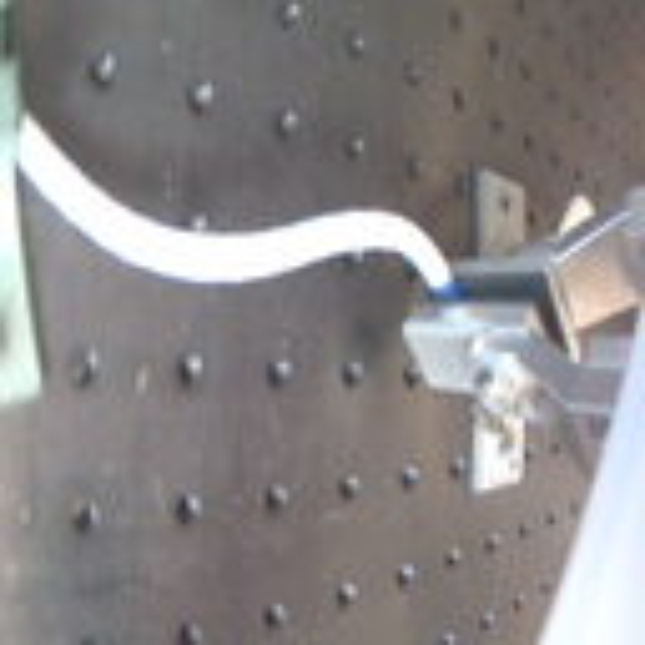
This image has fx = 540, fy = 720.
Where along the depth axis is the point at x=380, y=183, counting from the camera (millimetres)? The camera is 158mm from the point at x=380, y=183.
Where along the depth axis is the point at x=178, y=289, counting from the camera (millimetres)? The camera is 120mm from the point at x=178, y=289.
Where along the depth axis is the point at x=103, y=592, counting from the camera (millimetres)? The camera is 108mm from the point at x=103, y=592.
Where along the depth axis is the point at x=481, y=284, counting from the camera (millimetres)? The camera is 134mm from the point at x=481, y=284.
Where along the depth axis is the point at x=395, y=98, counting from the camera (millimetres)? The camera is 162mm from the point at x=395, y=98.
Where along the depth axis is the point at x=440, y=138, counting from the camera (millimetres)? The camera is 175mm from the point at x=440, y=138.
